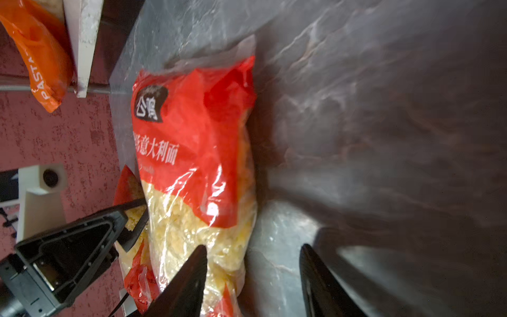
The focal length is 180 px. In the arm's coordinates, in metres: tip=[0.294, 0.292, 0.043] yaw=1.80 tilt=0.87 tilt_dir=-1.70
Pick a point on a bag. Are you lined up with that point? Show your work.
Bag: at (192, 138)
Spot straight below the gripper: (281, 232)
Offset right in the image ≈ -0.037 m
Offset up in the image ≈ 0.057 m
Image right, in the arm's axes = (cos(yaw), sin(yaw)) = (cos(1.80), sin(1.80)) = (-0.227, 0.974)
Image up, in the arm's axes = (-sin(yaw), cos(yaw)) = (-0.974, -0.227)
Move = offset right × image right + offset up × image up = -0.037 × (-0.227, 0.974) + 0.057 × (-0.974, -0.227) = (-0.047, -0.049) m
New position = tip + move = (0.294, 0.292) + (-0.047, -0.049) = (0.247, 0.243) m
Length of the move = √((-0.047)² + (-0.049)²) = 0.068 m
Lined up (within 0.02 m)? 0.068 ≥ 0.02, so no
